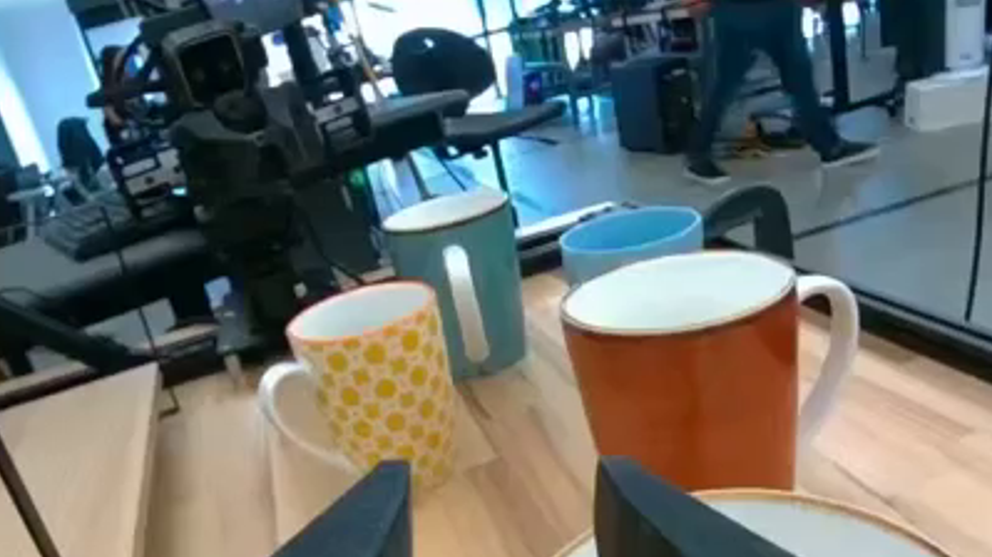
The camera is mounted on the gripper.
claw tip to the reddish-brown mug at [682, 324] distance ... 21.0 cm.
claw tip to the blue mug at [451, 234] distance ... 44.7 cm.
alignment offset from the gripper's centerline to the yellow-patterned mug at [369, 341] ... 5.0 cm left, 8.8 cm down.
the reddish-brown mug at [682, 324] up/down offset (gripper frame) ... 4.2 cm down.
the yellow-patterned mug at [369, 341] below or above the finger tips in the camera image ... Above.
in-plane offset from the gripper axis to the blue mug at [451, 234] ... 0.7 cm left, 6.4 cm down.
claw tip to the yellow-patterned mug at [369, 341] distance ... 31.3 cm.
